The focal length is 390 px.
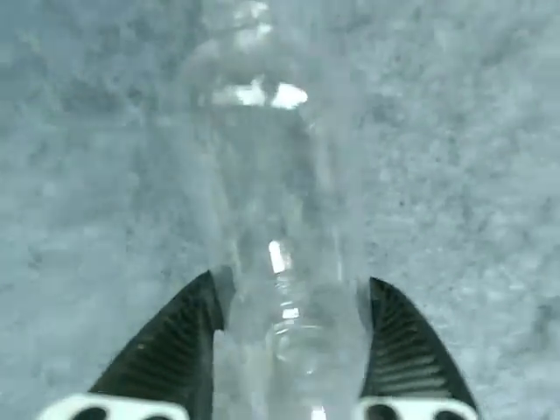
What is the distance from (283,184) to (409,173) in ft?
0.119

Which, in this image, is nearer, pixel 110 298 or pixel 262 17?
pixel 262 17

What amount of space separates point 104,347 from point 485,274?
0.431 feet

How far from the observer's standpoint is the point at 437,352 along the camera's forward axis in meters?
0.088

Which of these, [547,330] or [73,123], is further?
[547,330]

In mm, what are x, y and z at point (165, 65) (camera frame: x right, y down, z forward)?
(-32, -38, 103)

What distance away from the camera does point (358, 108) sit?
0.350 feet

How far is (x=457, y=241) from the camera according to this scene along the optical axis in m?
0.122

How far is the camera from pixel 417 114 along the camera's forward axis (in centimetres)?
10.7

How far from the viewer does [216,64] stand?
0.103m

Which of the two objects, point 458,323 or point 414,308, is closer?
point 414,308

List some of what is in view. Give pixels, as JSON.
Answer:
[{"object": "clear bottle", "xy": [272, 201]}]

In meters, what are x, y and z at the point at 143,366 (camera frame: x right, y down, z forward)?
(-0.031, 0.033, 0.085)

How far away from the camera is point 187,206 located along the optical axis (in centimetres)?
11.8

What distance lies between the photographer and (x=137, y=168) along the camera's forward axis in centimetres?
11.4

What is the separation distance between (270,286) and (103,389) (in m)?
0.056

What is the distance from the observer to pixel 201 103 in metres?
0.106

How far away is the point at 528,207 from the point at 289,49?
3.26 inches
